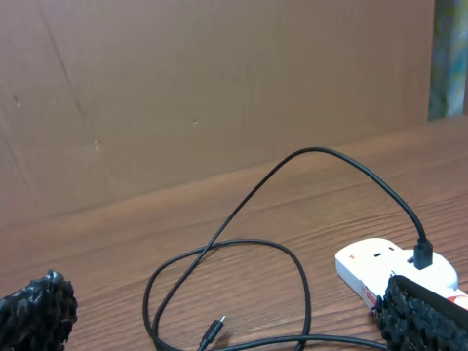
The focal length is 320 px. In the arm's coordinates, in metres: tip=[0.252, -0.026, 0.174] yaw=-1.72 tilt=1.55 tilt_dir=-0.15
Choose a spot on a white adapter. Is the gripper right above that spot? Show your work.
White adapter: pixel (372, 258)
Where the gripper would land: below the image
Error right in the image ≈ 0.105 m
Error up in the image ≈ 0.174 m
Image right, in the arm's axes = (cos(yaw), sin(yaw)) = (cos(-1.72), sin(-1.72)) = (-0.149, -0.989)
Image up, in the arm's axes = (-sin(yaw), cos(yaw)) = (0.989, -0.149)
Move = error right * image right + error up * image up = 0.105 * (-0.149, -0.989) + 0.174 * (0.989, -0.149) = (0.156, -0.130) m
Target = tip + move = (0.252, -0.026) + (0.156, -0.130) = (0.408, -0.156) m
Length of the move = sqrt(0.156^2 + (-0.130)^2) = 0.203 m
Lined up (within 0.02 m)? 0.203 >= 0.02, so no
